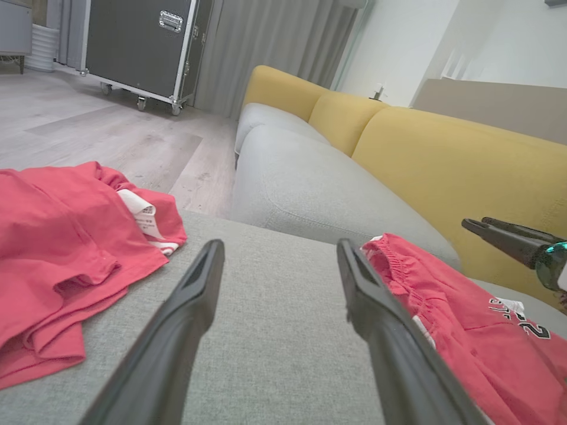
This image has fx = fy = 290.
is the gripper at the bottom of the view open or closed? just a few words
it's open
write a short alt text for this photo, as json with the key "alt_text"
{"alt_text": "a gripper's view of red clothes lying on a grey sofa with yellow back cushions, with a black wheeled case in the background"}
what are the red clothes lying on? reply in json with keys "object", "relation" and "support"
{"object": "red clothes", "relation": "on", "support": "grey fabric surface"}
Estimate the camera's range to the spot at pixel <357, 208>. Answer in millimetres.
698 mm
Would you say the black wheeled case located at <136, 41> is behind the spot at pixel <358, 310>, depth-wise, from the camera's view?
Yes
